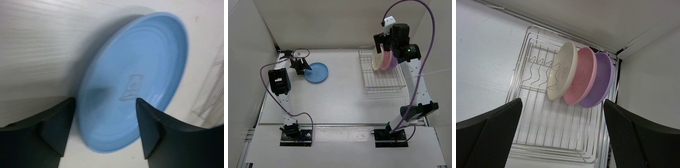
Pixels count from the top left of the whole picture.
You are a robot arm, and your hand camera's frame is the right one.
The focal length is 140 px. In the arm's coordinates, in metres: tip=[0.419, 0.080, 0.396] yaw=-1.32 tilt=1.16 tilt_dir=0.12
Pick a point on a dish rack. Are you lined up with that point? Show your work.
Dish rack: at (557, 133)
Where the gripper would land, going straight down: (536, 114)
Offset right in the picture ≈ 0.081 m
Offset up in the picture ≈ -0.065 m
Picture right, in the arm's axes = (cos(yaw), sin(yaw)) = (cos(-1.32), sin(-1.32)) = (0.248, -0.969)
Picture up, in the arm's axes = (-sin(yaw), cos(yaw)) = (0.969, 0.248)
Move = offset right · picture right + offset up · picture up = 0.081 · (0.248, -0.969) + (-0.065) · (0.969, 0.248) = (-0.043, -0.095) m
New position = tip + move = (0.419, 0.080) + (-0.043, -0.095) = (0.376, -0.015) m
Length of the move = √((-0.043)² + (-0.095)²) = 0.104 m
Lined up (within 0.02 m)? 0.104 ≥ 0.02, so no
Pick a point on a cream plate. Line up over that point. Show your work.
Cream plate: at (562, 71)
Where the gripper would land, going straight down: (536, 114)
Offset right in the picture ≈ 0.073 m
Offset up in the picture ≈ 0.143 m
Picture right, in the arm's axes = (cos(yaw), sin(yaw)) = (cos(-1.32), sin(-1.32)) = (0.248, -0.969)
Picture up, in the arm's axes = (-sin(yaw), cos(yaw)) = (0.969, 0.248)
Move = offset right · picture right + offset up · picture up = 0.073 · (0.248, -0.969) + 0.143 · (0.969, 0.248) = (0.157, -0.035) m
New position = tip + move = (0.419, 0.080) + (0.157, -0.035) = (0.576, 0.045) m
Length of the move = √(0.157² + (-0.035)²) = 0.161 m
Already lined up (within 0.02 m)? 0.161 ≥ 0.02, so no
